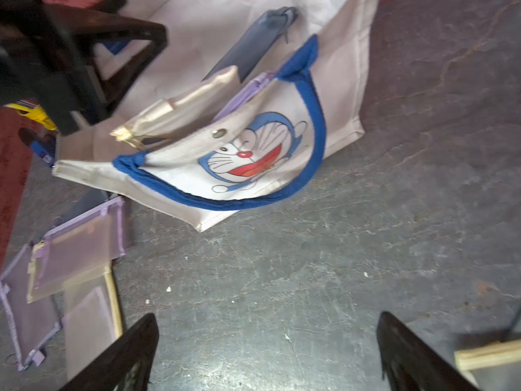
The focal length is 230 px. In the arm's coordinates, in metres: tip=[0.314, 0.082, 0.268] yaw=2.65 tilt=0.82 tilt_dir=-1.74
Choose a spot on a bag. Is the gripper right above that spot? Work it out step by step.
Bag: pixel (214, 170)
Spot straight below the gripper: (321, 292)
Error right in the image: about -0.106 m
Error up in the image: about 0.135 m
Image right, in the arm's axes = (cos(yaw), sin(yaw)) = (cos(2.65), sin(2.65)) = (-0.882, 0.472)
Image up, in the arm's axes = (-sin(yaw), cos(yaw)) = (-0.472, -0.882)
Move = error right * image right + error up * image up = -0.106 * (-0.882, 0.472) + 0.135 * (-0.472, -0.882) = (0.030, -0.169) m
New position = tip + move = (0.314, 0.082) + (0.030, -0.169) = (0.344, -0.087) m
Length of the move = sqrt(0.030^2 + (-0.169)^2) = 0.172 m
Lined up (within 0.02 m)? 0.172 >= 0.02, so no
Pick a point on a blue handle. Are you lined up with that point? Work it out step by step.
Blue handle: pixel (295, 71)
Spot straight below the gripper: (321, 292)
Error right in the image: about 0.012 m, ignoring height (the point only appears left of the landing spot because of the viewpoint)
Error up in the image: about 0.151 m
Image right, in the arm's axes = (cos(yaw), sin(yaw)) = (cos(2.65), sin(2.65)) = (-0.882, 0.472)
Image up, in the arm's axes = (-sin(yaw), cos(yaw)) = (-0.472, -0.882)
Move = error right * image right + error up * image up = 0.012 * (-0.882, 0.472) + 0.151 * (-0.472, -0.882) = (-0.082, -0.128) m
New position = tip + move = (0.314, 0.082) + (-0.082, -0.128) = (0.232, -0.046) m
Length of the move = sqrt((-0.082)^2 + (-0.128)^2) = 0.152 m
Lined up (within 0.02 m)? 0.152 >= 0.02, so no
